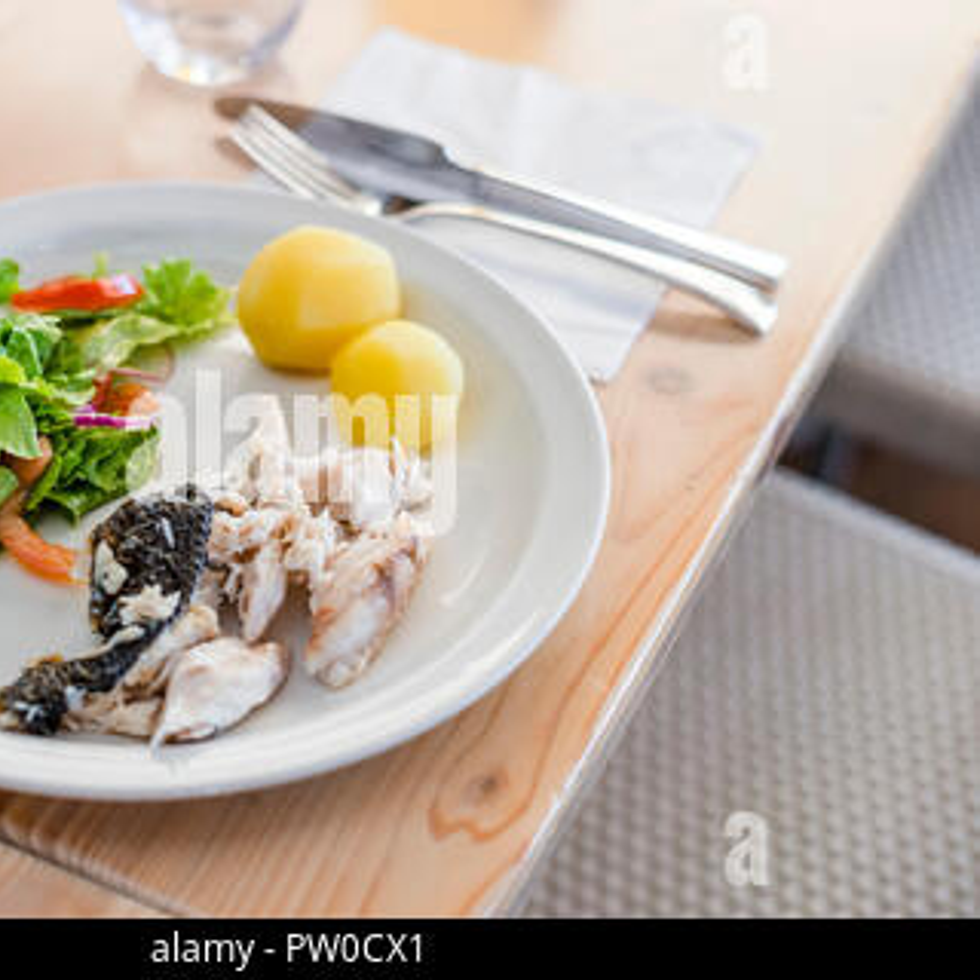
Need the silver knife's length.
20.2 cm.
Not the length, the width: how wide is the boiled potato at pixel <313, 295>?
5.0 cm.
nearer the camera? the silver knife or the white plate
The white plate.
